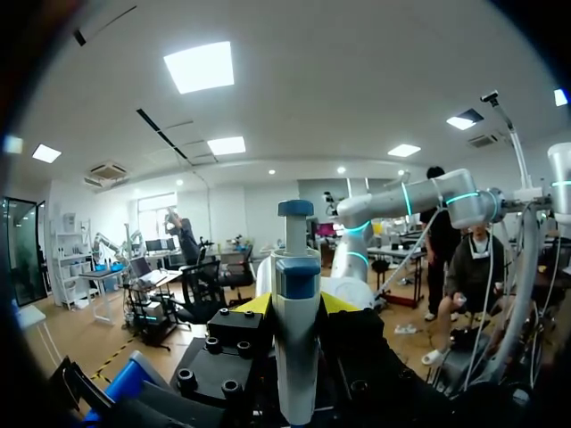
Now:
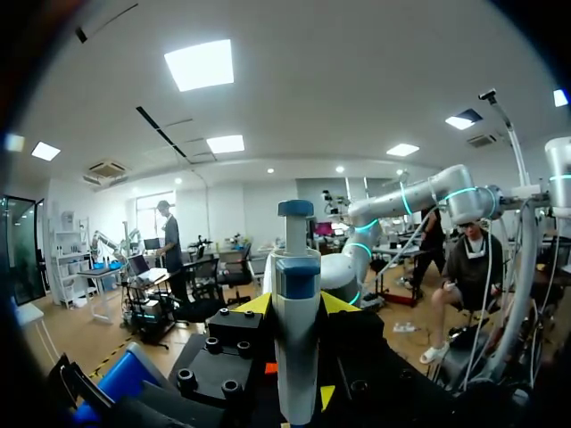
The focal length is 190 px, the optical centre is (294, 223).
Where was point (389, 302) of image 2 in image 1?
[390, 303]
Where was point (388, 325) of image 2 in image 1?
[389, 327]
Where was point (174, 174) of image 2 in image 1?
[175, 176]
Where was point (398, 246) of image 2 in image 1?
[400, 247]
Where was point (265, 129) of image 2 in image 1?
[266, 131]
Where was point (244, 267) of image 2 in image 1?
[245, 269]
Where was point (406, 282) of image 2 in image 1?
[407, 283]
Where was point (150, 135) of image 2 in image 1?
[150, 137]
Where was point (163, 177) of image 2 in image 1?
[164, 179]
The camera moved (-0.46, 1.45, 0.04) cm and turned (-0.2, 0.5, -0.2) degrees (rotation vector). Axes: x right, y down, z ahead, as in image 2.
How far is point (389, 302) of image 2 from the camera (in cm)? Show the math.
Match in image 1: (390, 303)
Lens distortion: too large to triangulate
Depth by eye ≈ 218.6 cm
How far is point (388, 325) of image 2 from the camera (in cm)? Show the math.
Match in image 1: (389, 327)
Lens distortion: too large to triangulate
Depth by eye ≈ 164.6 cm
